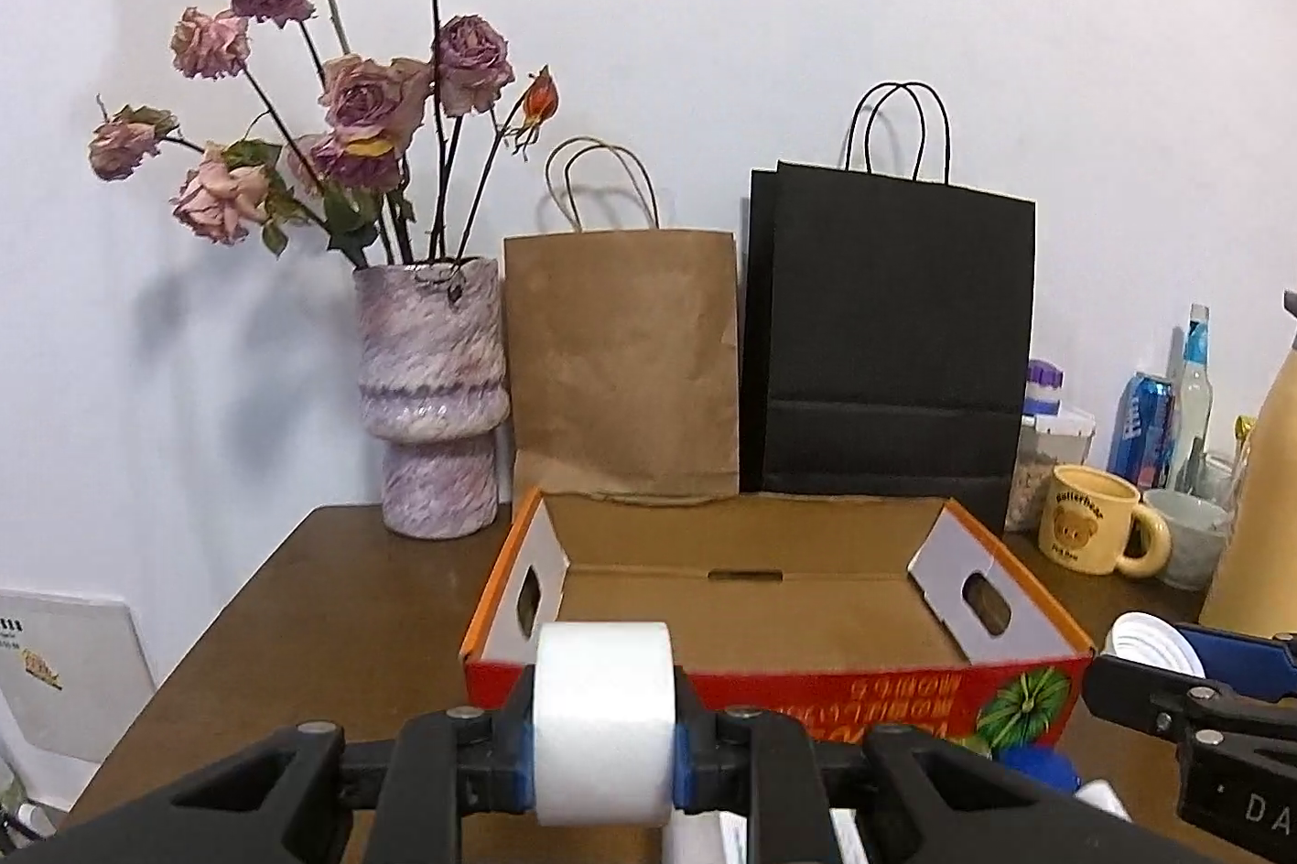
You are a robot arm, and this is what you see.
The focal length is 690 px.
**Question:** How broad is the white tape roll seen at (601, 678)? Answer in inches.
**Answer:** 0.9

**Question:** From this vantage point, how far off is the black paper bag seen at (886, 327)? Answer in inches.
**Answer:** 20.8

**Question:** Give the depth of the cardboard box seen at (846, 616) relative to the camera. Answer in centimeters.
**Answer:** 47.5

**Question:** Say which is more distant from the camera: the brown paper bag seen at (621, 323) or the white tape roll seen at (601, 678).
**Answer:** brown paper bag

